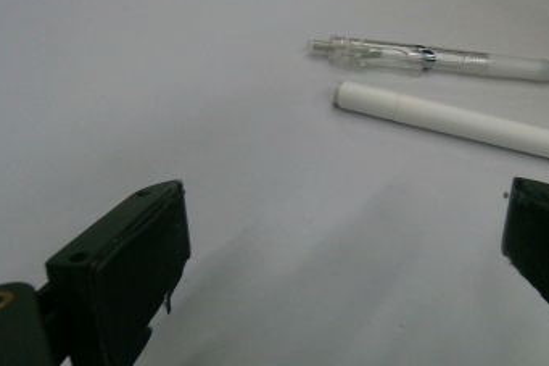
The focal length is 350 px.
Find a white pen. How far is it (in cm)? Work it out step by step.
Position in the image: (490, 129)
Edge pixels: (489, 144), (496, 117)
Apparent size = sqrt((496 - 489)**2 + (144 - 117)**2) = 28 px
Real size ~ 1.2 cm
Depth = focal length * real size / apparent size = 350 * 1.2 / 28 = 15.0 cm
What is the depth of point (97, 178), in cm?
13.2
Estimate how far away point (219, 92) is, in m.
0.163
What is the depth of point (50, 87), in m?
0.154
